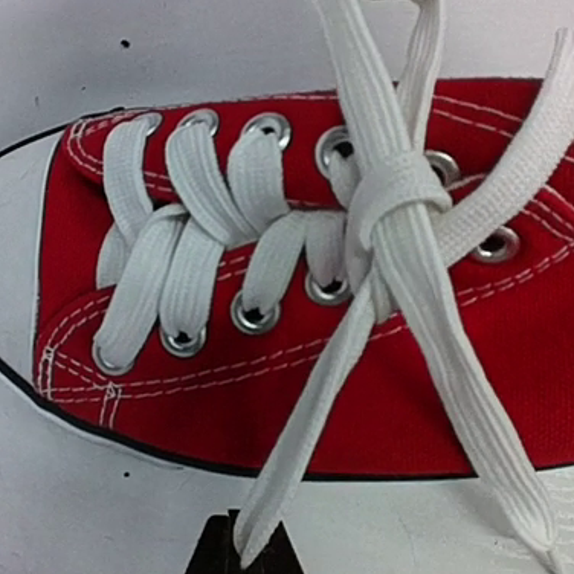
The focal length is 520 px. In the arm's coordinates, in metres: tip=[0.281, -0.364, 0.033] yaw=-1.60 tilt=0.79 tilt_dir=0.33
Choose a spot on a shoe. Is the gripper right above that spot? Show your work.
Shoe: at (478, 278)
Going straight down, the gripper lands at: (294, 505)
Gap right in the image ≈ 0.045 m
Gap up in the image ≈ 0.045 m
Image right, in the arm's axes = (cos(yaw), sin(yaw)) = (cos(-1.60), sin(-1.60)) = (-0.029, -1.000)
Image up, in the arm's axes = (-sin(yaw), cos(yaw)) = (1.000, -0.029)
Move = gap right × image right + gap up × image up = 0.045 × (-0.029, -1.000) + 0.045 × (1.000, -0.029) = (0.044, -0.046) m
Target = tip + move = (0.281, -0.364) + (0.044, -0.046) = (0.325, -0.410) m
Length of the move = √(0.044² + (-0.046)²) = 0.064 m
Lined up (within 0.02 m)? 0.064 ≥ 0.02, so no
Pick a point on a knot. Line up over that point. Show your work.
Knot: at (393, 185)
Going straight down, the gripper lands at: (294, 505)
Gap right in the image ≈ 0.032 m
Gap up in the image ≈ 0.055 m
Image right, in the arm's axes = (cos(yaw), sin(yaw)) = (cos(-1.60), sin(-1.60)) = (-0.029, -1.000)
Image up, in the arm's axes = (-sin(yaw), cos(yaw)) = (1.000, -0.029)
Move = gap right × image right + gap up × image up = 0.032 × (-0.029, -1.000) + 0.055 × (1.000, -0.029) = (0.054, -0.034) m
Target = tip + move = (0.281, -0.364) + (0.054, -0.034) = (0.335, -0.398) m
Length of the move = √(0.054² + (-0.034)²) = 0.064 m
Already lined up (within 0.02 m)? 0.064 ≥ 0.02, so no
